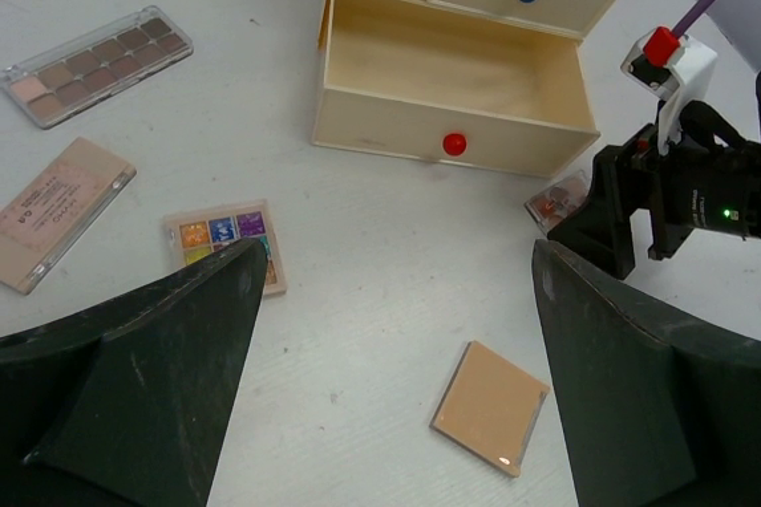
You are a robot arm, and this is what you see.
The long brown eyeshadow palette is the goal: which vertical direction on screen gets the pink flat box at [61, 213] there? up
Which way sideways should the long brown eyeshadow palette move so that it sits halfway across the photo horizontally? right
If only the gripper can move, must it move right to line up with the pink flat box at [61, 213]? no
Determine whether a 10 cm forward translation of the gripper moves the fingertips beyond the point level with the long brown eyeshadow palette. no
